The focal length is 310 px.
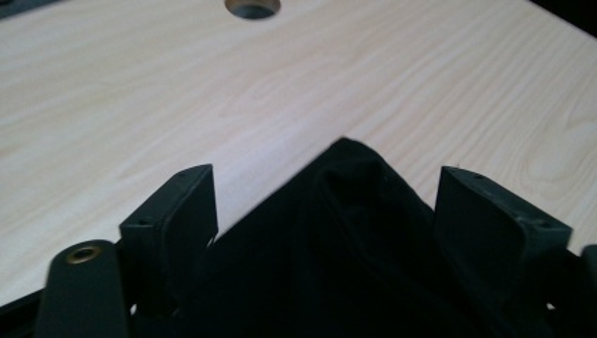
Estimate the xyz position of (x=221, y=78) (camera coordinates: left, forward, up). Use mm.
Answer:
(56, 223, 67)

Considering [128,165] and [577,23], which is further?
[577,23]

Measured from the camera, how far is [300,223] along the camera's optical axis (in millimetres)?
170

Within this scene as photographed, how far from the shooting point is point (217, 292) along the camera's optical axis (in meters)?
0.14

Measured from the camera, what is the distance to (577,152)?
0.747ft

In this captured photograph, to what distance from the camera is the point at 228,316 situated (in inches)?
5.25

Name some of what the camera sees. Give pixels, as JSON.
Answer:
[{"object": "cloth", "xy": [345, 211]}]

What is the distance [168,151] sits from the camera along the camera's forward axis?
189mm

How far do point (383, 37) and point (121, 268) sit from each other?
0.27 meters

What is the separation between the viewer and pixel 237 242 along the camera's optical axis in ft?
0.52

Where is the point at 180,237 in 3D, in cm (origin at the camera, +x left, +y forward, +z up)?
(2.9, 7.5, -1.7)

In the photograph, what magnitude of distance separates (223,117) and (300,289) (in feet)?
0.40

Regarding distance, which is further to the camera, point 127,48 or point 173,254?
point 127,48

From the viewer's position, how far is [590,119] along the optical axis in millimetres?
248

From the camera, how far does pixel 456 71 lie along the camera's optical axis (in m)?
0.26

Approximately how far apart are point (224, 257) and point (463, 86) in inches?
8.93

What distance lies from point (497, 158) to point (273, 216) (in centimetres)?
16.6

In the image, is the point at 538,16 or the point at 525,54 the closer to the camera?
the point at 525,54
